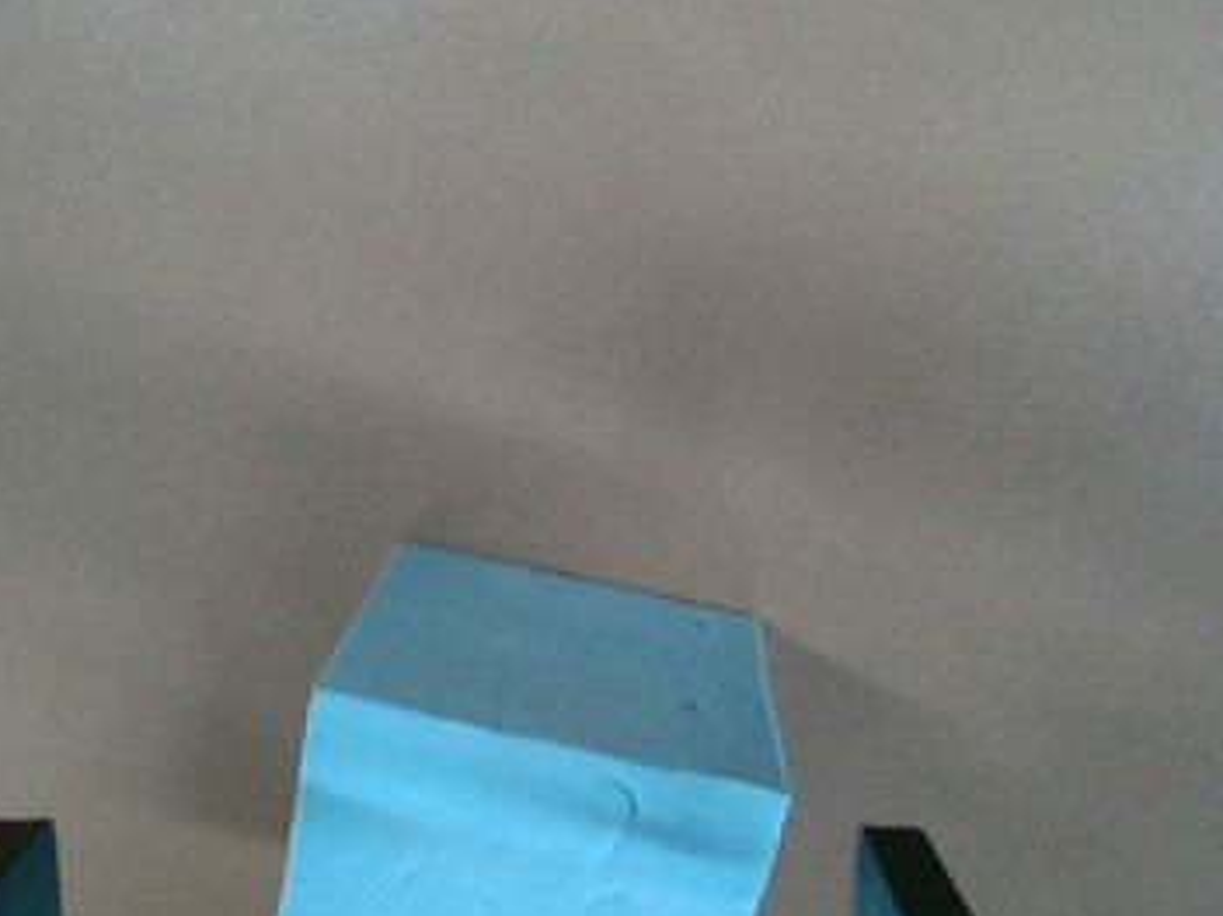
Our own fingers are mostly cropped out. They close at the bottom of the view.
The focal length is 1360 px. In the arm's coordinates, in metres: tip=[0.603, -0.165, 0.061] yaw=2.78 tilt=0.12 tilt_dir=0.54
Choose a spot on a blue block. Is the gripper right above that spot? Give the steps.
Blue block: pixel (541, 778)
Spot straight below the gripper: (464, 866)
Offset right in the picture ≈ 0.010 m
Offset up in the picture ≈ 0.012 m
Picture right, in the arm's axes = (cos(yaw), sin(yaw)) = (cos(2.78), sin(2.78)) = (-0.935, 0.354)
Picture up, in the arm's axes = (-sin(yaw), cos(yaw)) = (-0.354, -0.935)
Move = offset right × picture right + offset up × picture up = 0.010 × (-0.935, 0.354) + 0.012 × (-0.354, -0.935) = (-0.014, -0.008) m
New position = tip + move = (0.603, -0.165) + (-0.014, -0.008) = (0.589, -0.173) m
Length of the move = √((-0.014)² + (-0.008)²) = 0.016 m
Lined up (within 0.02 m)? 0.016 < 0.02, so yes
